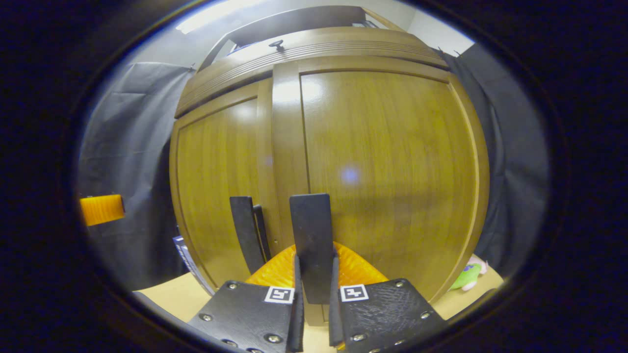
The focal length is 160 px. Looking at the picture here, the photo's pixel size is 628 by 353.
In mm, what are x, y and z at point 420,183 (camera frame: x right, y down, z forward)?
(115, 3, 143)

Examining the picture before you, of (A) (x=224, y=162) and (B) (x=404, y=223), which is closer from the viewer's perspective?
(B) (x=404, y=223)

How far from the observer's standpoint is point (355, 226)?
0.157 m

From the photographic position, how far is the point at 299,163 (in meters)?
0.161

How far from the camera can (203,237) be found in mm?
216

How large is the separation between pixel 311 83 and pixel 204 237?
32.6 cm

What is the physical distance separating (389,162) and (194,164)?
0.952 ft

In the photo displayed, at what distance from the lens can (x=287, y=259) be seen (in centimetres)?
11.0

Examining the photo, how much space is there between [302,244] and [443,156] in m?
0.182

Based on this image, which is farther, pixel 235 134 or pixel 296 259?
pixel 235 134

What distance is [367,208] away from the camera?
155 mm

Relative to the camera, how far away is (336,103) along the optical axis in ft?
0.511

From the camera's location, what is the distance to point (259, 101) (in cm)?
17.8

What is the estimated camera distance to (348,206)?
0.517 feet

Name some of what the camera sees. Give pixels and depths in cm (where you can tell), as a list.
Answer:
- flat black handle (310, 245): 11.5 cm
- green toy (466, 277)
- matching handle (248, 233): 15.0 cm

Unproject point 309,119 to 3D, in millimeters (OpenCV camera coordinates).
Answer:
(-6, -76, 161)

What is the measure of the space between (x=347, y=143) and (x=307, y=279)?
0.500 ft
